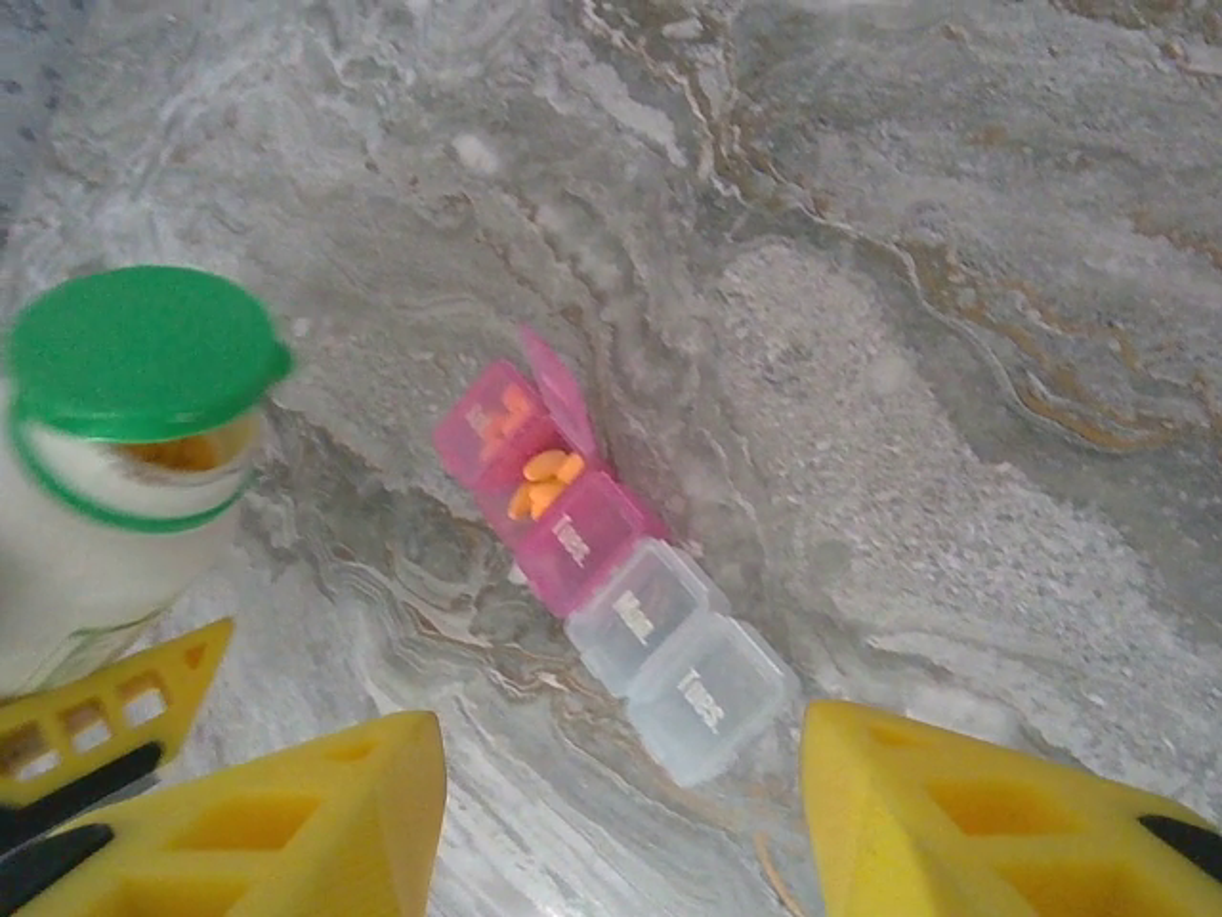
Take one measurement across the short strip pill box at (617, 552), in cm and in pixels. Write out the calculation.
Physical span: about 4.2 cm
Opposite edges: (546, 606), (661, 521)
Span in pixels = sqrt((661 - 546)^2 + (606 - 521)^2) = 143 px
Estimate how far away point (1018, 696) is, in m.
0.178
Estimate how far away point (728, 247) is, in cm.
24.5
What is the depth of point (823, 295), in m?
0.225
